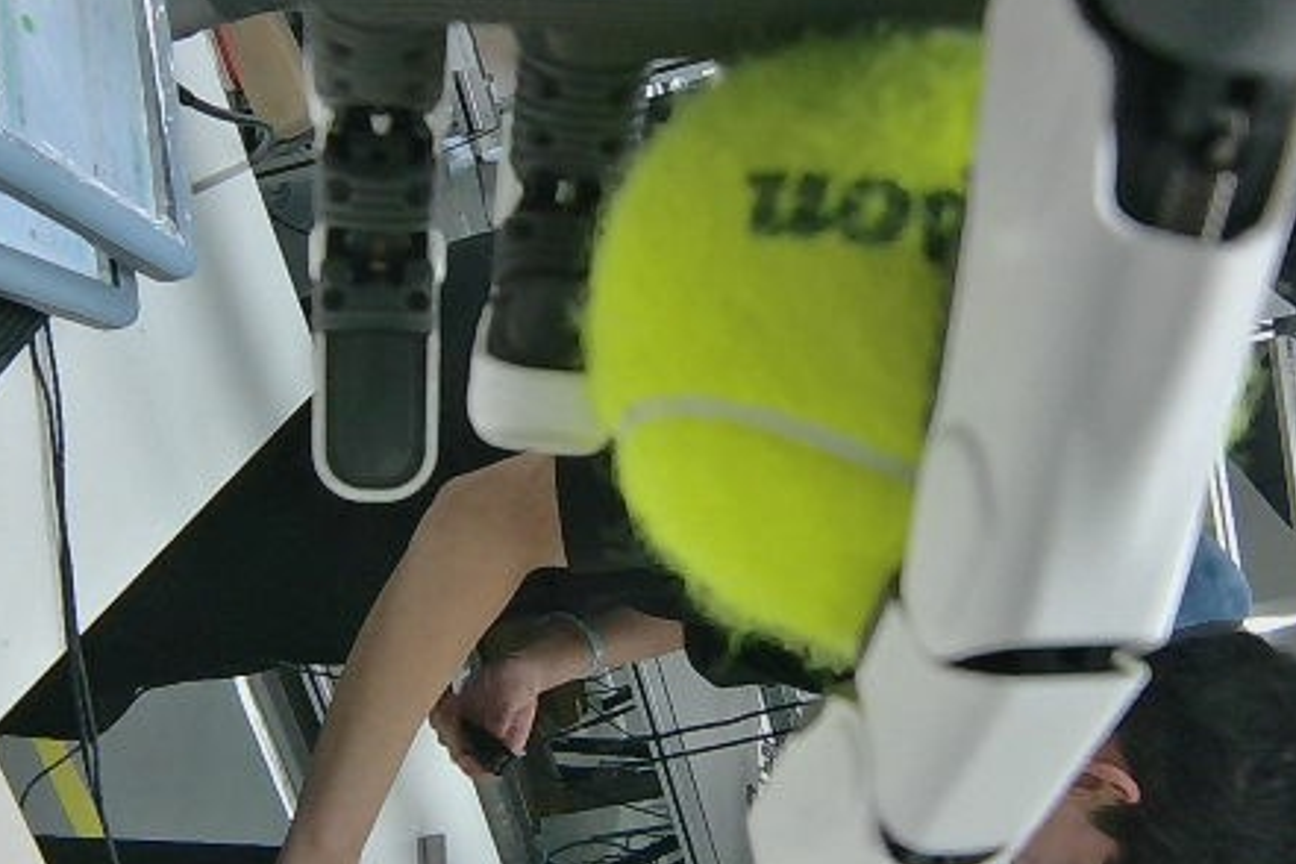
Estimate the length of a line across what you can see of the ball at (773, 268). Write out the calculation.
Actual span ≈ 5.1 cm
Endpoints: (720, 625), (807, 44)
Apparent span = √((807 - 720)² + (625 - 44)²) = 587 px
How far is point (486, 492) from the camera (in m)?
1.012
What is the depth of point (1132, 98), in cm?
7.6
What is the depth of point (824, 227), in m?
0.103
